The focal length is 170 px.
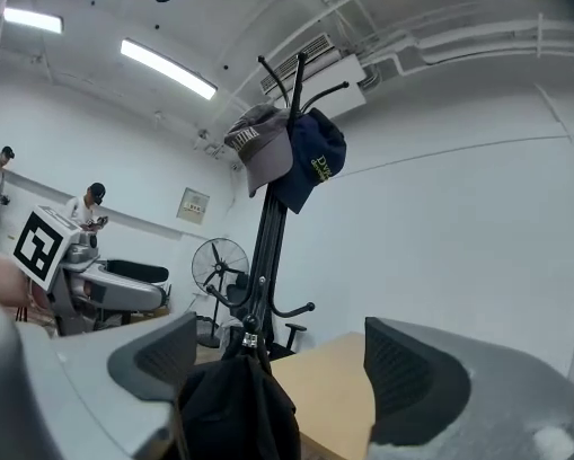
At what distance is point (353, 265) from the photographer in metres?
1.282

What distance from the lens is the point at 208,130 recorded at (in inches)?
86.63

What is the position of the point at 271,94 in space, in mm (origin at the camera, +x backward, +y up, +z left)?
(-1544, 1448, 152)

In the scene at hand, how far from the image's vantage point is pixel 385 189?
127.6 centimetres

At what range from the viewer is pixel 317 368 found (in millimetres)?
566

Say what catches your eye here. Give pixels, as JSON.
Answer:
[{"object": "bag", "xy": [232, 426]}]

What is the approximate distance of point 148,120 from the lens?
2062 mm

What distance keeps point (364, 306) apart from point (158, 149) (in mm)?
3419

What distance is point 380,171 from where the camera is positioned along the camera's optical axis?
4.396 feet

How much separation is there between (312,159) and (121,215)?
290.2cm

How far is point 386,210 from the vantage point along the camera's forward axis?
4.031 ft

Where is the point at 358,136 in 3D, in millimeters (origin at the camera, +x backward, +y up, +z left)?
(-1604, 971, -745)

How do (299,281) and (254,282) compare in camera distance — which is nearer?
(254,282)

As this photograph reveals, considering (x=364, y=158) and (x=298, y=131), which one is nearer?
(x=298, y=131)

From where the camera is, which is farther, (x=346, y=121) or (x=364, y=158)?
(x=346, y=121)

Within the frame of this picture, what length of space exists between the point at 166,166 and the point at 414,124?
3286mm

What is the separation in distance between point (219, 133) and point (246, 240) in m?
1.783

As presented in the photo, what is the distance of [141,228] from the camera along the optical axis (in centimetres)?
208.1
